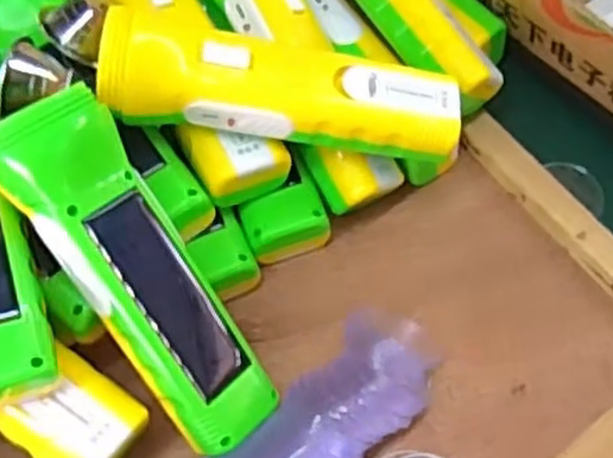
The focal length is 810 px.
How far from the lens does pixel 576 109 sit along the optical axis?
46.1 centimetres

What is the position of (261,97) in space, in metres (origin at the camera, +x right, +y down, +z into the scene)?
(-0.019, -0.059, 0.365)

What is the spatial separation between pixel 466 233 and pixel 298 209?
9.1cm

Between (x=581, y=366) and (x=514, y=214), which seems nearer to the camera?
(x=581, y=366)

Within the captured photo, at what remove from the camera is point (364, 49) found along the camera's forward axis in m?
0.438

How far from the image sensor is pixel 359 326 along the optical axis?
0.374 m

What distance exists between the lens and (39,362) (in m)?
0.321

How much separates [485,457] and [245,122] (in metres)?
0.190

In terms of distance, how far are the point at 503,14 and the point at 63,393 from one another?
0.304 m

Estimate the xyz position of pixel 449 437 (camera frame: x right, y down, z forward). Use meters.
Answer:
(0.068, 0.099, 0.377)

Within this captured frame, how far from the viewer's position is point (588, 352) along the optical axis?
39.0 centimetres

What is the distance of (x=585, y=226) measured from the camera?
40.3 centimetres

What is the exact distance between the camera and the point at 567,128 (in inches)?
18.36

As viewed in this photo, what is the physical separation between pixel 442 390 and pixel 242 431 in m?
0.099

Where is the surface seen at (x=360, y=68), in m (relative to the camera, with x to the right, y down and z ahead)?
(0.026, -0.075, 0.378)

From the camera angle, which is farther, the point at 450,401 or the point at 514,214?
the point at 514,214

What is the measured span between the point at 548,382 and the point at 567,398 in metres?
0.012

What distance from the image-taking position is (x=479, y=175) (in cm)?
43.9

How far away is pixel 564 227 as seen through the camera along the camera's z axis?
0.407 meters

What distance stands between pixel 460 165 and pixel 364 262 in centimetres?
7.8
